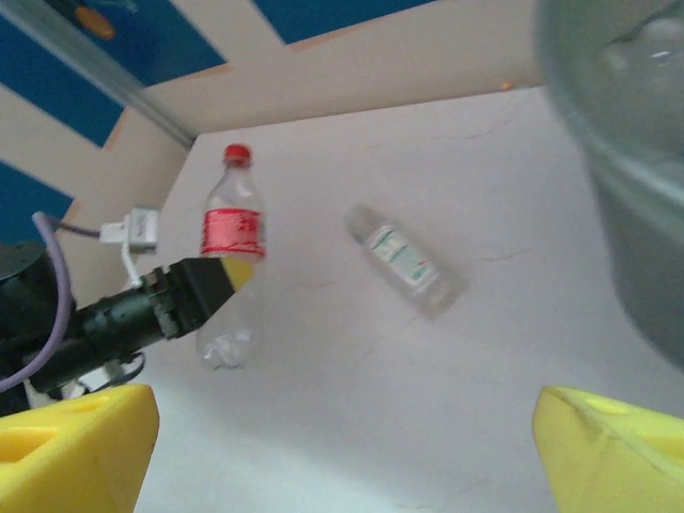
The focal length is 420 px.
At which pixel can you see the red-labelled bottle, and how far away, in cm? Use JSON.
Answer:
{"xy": [231, 230], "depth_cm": 40.8}

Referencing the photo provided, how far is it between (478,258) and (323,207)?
0.792ft

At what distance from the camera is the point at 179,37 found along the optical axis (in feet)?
2.144

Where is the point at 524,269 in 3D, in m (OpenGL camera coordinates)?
(0.183, -0.013, -0.416)

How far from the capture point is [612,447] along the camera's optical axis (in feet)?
0.225

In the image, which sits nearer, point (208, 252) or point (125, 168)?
point (208, 252)

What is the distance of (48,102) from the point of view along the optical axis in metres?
0.718

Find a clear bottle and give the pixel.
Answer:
(404, 260)

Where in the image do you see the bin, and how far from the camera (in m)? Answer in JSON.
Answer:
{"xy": [631, 161], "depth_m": 0.134}

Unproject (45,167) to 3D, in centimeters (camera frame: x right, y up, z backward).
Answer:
(-51.0, 15.4, -72.0)

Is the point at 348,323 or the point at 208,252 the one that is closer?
the point at 208,252

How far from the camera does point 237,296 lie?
406mm

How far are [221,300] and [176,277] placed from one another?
4.4cm

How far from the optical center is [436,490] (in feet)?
1.225

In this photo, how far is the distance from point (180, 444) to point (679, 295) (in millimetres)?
562

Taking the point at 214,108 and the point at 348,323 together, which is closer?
the point at 348,323

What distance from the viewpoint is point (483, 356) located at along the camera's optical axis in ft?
1.317

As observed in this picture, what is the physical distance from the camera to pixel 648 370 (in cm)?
33.1

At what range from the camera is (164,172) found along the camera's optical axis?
90.2 cm

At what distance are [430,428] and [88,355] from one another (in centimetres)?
31.3
